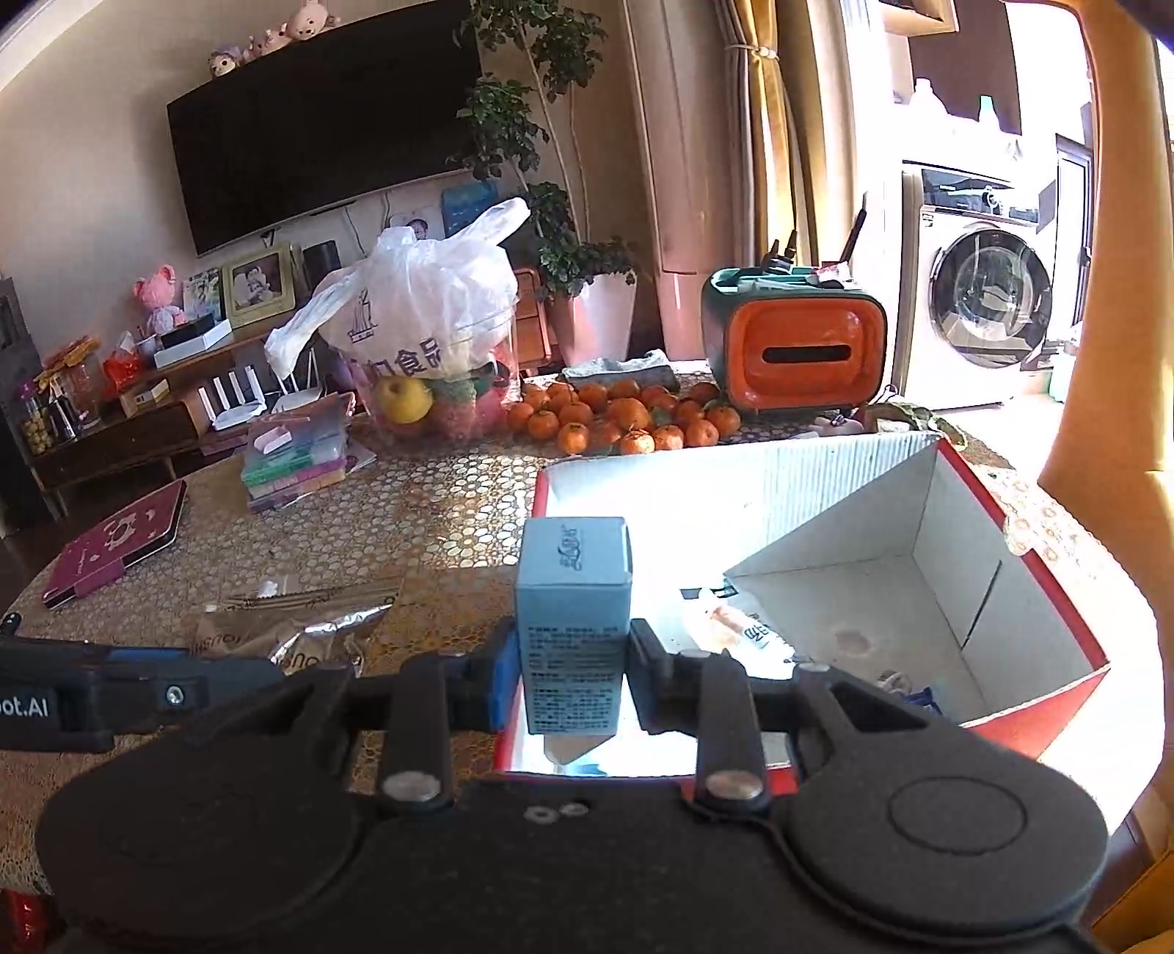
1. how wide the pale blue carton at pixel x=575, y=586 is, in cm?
Approx. 2.6 centimeters
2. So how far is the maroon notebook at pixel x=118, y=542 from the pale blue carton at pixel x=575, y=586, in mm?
Approx. 726 millimeters
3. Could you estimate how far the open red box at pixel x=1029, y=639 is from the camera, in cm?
Approx. 21.2 centimeters
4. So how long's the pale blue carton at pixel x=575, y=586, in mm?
Approx. 59 millimeters
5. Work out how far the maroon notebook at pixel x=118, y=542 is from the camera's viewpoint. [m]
Approx. 0.530 meters
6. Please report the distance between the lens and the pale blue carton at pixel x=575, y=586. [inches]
Approx. 4.8 inches
